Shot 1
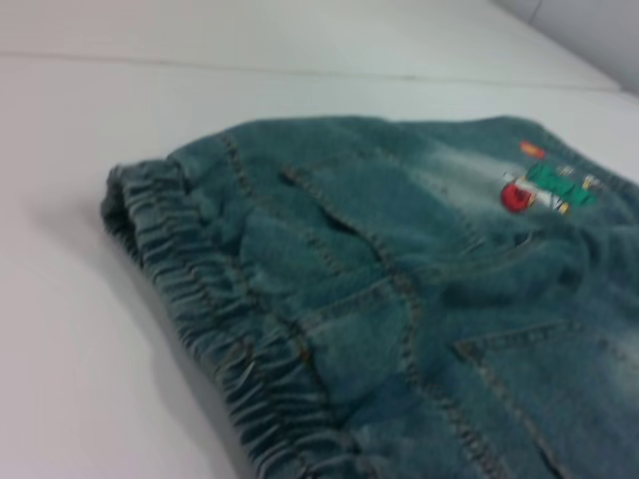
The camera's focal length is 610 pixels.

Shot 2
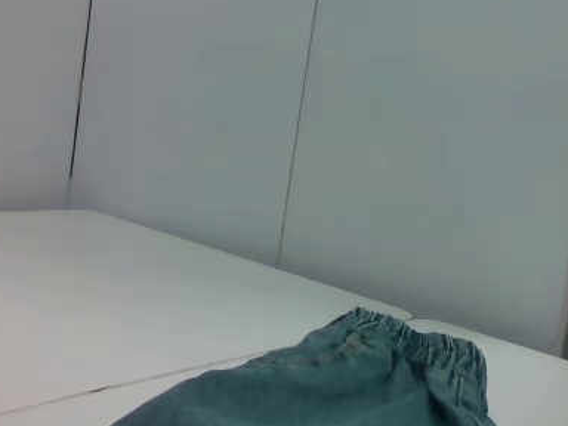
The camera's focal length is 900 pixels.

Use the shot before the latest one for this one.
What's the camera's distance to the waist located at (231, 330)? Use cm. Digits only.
27.8

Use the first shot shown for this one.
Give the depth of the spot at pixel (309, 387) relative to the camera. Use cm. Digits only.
26.1

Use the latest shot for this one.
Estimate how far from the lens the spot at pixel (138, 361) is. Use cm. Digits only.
74.5

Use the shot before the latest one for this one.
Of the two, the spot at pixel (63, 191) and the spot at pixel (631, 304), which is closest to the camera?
spot at pixel (63, 191)

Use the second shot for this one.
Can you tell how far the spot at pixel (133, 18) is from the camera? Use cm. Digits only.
136.4

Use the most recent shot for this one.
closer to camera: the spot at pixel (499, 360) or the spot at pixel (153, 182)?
spot at pixel (499, 360)

